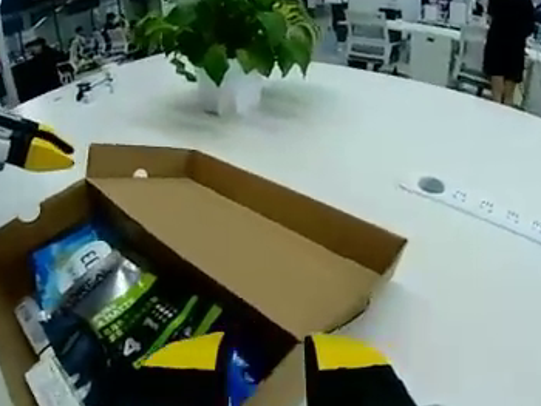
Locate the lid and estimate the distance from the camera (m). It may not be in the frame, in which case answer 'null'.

(x=265, y=243), 0.291 metres

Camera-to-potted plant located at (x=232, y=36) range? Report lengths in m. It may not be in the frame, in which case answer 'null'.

0.551 metres.

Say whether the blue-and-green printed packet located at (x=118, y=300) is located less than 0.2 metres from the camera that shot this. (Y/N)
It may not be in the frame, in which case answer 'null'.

N.

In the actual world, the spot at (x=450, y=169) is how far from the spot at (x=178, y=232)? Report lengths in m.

0.420 metres.

